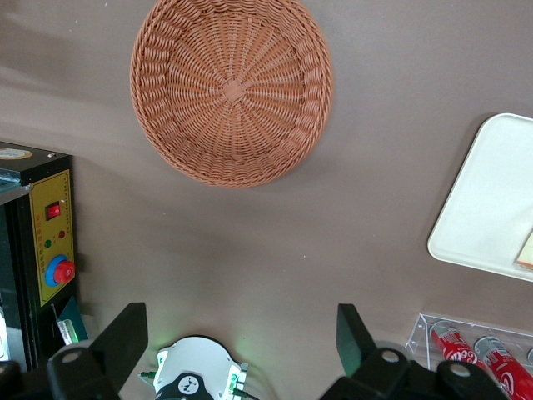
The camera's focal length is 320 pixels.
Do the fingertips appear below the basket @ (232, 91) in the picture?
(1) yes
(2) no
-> 1
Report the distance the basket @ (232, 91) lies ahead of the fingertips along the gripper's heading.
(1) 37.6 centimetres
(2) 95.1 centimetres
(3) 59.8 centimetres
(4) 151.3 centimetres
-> 1
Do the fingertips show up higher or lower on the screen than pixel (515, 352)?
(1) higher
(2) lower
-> 1
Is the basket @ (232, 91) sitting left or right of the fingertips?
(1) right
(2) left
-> 2
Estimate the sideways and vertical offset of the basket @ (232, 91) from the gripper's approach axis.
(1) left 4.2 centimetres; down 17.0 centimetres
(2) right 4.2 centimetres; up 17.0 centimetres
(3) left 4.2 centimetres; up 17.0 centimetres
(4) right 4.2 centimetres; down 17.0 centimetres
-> 3
